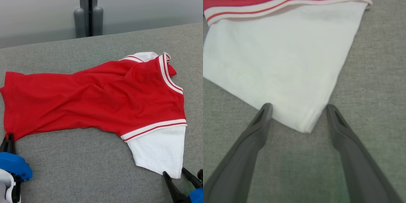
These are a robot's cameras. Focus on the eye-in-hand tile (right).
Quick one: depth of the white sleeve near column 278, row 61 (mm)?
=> Around 114 mm
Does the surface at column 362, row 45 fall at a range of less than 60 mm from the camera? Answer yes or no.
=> No
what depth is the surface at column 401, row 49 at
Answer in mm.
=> Around 108 mm
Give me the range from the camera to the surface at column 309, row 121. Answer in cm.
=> Around 9.8 cm
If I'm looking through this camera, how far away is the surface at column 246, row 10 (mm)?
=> Around 130 mm
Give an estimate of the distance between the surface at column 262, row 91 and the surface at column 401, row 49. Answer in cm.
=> Around 11.3 cm
